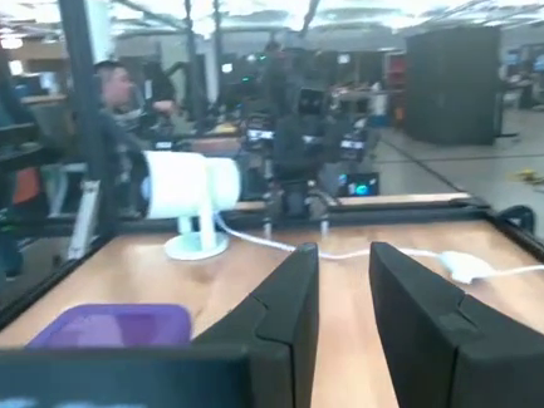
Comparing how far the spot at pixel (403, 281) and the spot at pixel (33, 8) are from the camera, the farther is the spot at pixel (33, 8).
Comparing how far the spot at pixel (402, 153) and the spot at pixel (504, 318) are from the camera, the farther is the spot at pixel (402, 153).
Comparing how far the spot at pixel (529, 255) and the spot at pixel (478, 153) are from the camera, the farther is the spot at pixel (478, 153).
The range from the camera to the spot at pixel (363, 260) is 62.1 cm.
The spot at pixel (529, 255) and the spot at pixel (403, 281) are 63.2 cm apart.
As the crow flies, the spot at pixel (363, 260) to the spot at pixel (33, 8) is 400.6 cm.
